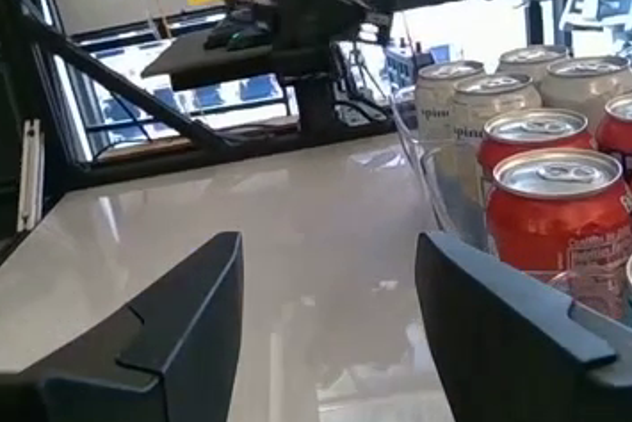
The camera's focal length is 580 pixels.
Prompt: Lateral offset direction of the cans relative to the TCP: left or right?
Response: right

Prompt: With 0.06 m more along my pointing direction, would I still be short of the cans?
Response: yes

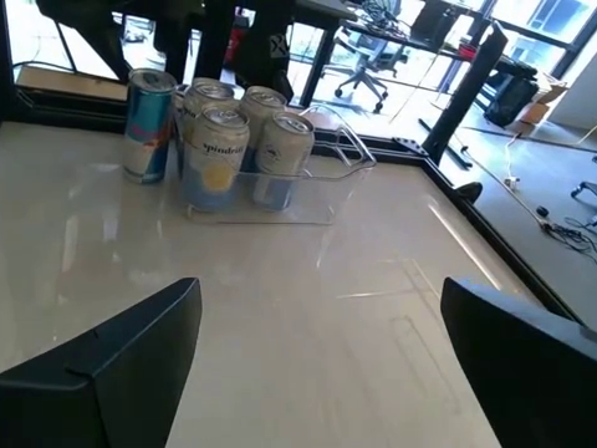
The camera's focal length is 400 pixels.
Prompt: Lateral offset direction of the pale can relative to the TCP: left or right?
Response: left

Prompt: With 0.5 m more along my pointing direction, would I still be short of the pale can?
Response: no

